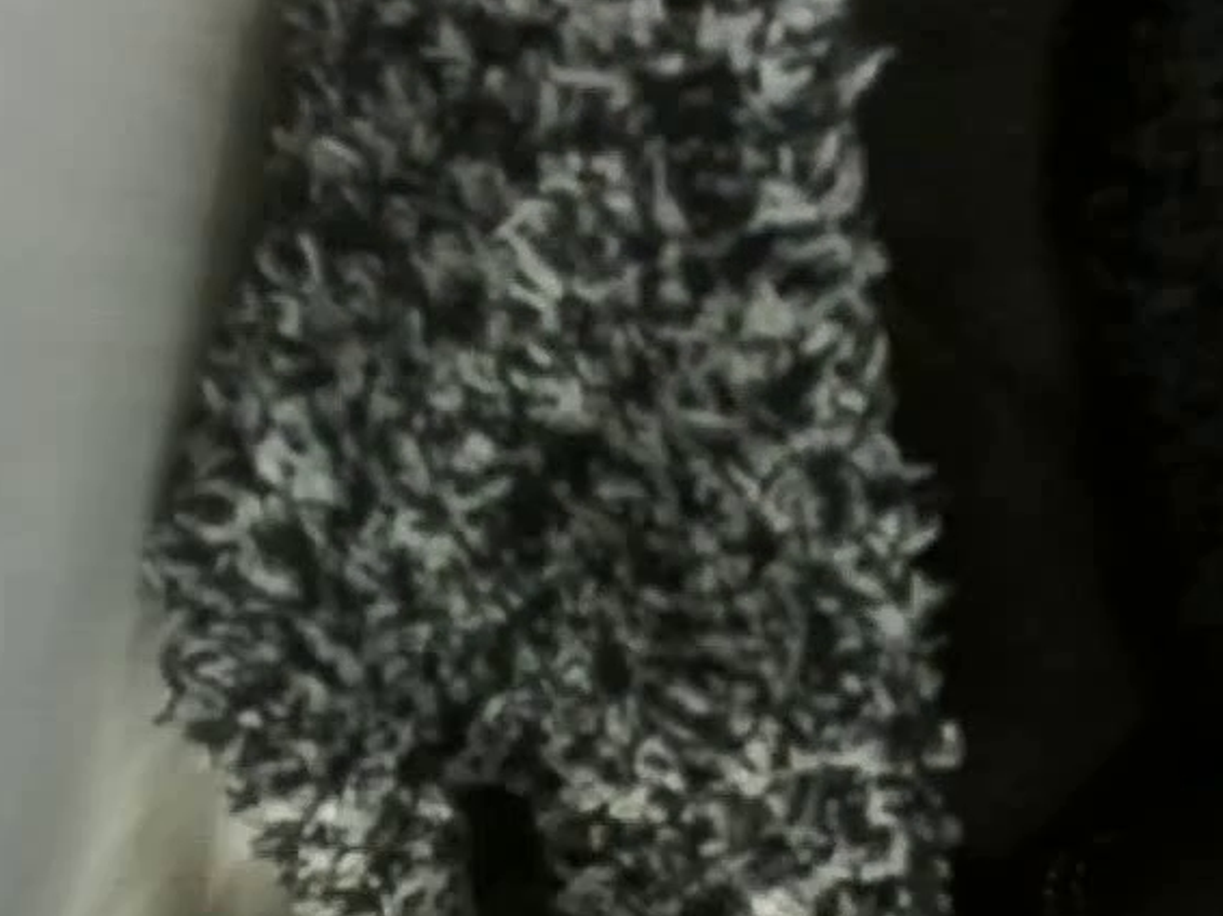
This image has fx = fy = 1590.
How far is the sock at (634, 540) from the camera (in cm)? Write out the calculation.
Real span: about 6.6 cm
Endpoints: (148, 540), (934, 540)
Span in pixels = 934 - 148 = 786 px
Depth = focal length * real span / span in pixels = 1590 * 6.6 / 786 = 13.4 cm
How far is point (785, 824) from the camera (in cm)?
13.2
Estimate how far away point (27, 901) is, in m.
0.128
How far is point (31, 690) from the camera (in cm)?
12.1
